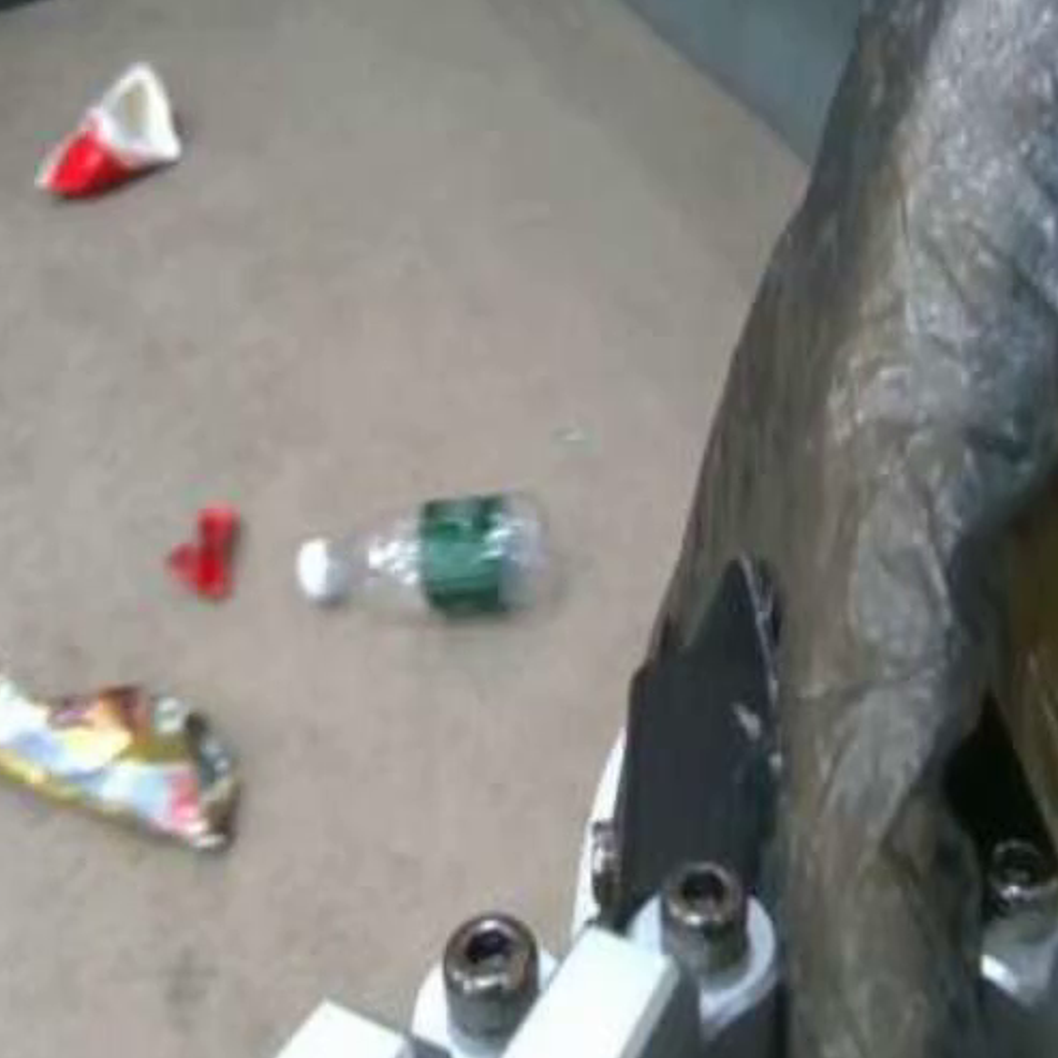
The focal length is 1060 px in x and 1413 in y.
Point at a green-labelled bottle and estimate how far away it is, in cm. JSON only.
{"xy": [447, 556], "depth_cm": 68.3}
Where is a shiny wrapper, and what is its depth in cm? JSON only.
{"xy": [99, 750], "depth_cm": 65.4}
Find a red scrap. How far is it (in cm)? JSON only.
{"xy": [204, 550], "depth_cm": 76.0}
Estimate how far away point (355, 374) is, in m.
0.880
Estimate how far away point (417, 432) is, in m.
0.833
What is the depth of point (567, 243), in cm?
97.4
